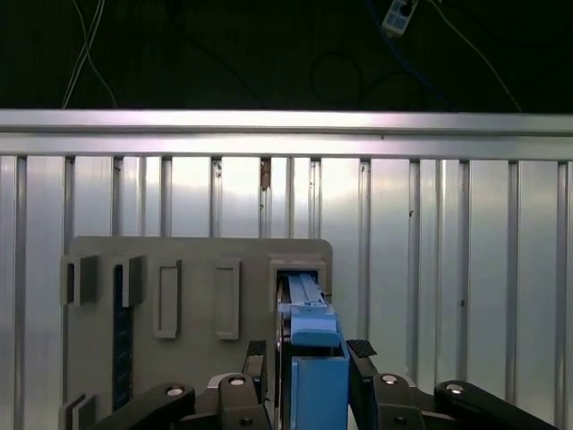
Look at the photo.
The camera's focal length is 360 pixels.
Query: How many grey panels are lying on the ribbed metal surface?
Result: Just one
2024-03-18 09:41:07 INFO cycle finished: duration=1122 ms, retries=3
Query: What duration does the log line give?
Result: 1122 ms
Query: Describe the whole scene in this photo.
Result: A black gripper holds a blue part at a slot in a grey panel, which lies on a ribbed silver metal surface. Beyond the metal edge is a dark area with a few loose cables and a pale device at the top.
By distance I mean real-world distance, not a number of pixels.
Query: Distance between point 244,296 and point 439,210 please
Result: About 16.8 centimeters.
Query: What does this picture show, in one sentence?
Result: It shows a robot gripper with a blue object between its black fingers, over a grey slotted panel on a grooved metal table.
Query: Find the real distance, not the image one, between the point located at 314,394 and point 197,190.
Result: Straight line: 19.9 centimeters.
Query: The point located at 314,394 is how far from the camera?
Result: Approximately 12.3 centimeters.
